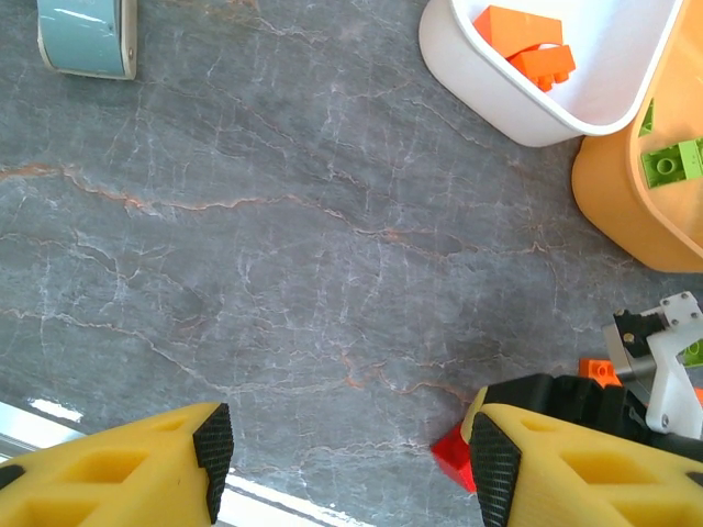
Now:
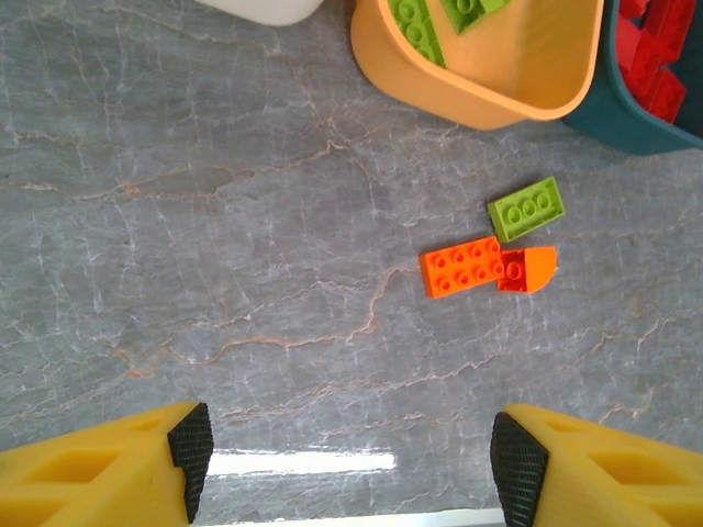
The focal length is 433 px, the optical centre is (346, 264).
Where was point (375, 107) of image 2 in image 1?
[574, 226]
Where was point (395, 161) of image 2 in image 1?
[579, 274]
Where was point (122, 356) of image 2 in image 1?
[346, 364]
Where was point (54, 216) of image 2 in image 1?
[336, 238]
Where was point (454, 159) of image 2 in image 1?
[623, 286]
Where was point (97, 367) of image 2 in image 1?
[326, 366]
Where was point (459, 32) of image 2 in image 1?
[651, 186]
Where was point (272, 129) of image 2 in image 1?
[499, 220]
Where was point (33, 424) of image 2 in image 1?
[270, 396]
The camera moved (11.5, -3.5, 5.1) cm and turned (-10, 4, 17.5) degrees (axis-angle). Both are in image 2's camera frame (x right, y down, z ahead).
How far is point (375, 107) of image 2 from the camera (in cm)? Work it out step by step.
Match in image 1: (574, 226)
Lens distortion: small
Corrected for the turn = (574, 226) rotated by (10, -4, -17.5) degrees = (513, 87)
Shift in x = 513 - 375 = 138 px
Pixels from centre = 513 - 346 = 167 px
Depth = (focal length × move right - pixels from centre × move ahead) / shift = (433 × 11.5 - 167 × 5.1) / 138 = (4979.5 - 851.7) / 138 = 4127.8 / 138 = 29.9 cm
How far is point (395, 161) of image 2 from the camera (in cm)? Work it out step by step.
Match in image 1: (579, 274)
Lens distortion: small
Corrected for the turn = (579, 274) rotated by (10, -4, -17.5) degrees = (528, 134)
Shift in x = 528 - 395 = 133 px
Pixels from centre = 528 - 346 = 182 px
Depth = (focal length × move right - pixels from centre × move ahead) / shift = (433 × 11.5 - 182 × 5.1) / 133 = (4979.5 - 928.2) / 133 = 4051.3 / 133 = 30.5 cm
